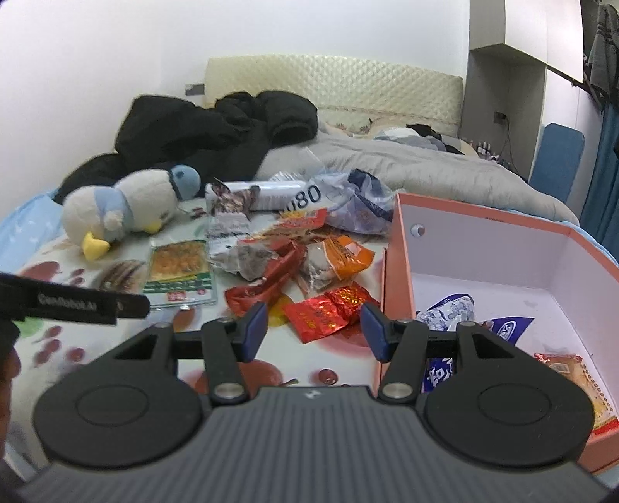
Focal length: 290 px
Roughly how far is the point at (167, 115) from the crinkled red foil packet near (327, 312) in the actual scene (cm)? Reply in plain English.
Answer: About 62.7 centimeters, straight-line.
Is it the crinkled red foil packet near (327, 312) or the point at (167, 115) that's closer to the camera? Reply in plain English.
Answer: The crinkled red foil packet near (327, 312), it seems.
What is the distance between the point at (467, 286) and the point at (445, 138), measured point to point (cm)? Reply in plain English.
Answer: I'd say 138.8 centimeters.
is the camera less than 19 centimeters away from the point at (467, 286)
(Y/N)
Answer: N
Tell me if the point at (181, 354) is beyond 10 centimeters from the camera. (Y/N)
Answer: N
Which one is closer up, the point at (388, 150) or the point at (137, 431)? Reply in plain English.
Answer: The point at (137, 431) is closer.
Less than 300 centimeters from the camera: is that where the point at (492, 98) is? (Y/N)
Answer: Y
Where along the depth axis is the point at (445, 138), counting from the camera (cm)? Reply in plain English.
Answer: Its depth is about 146.8 centimeters.
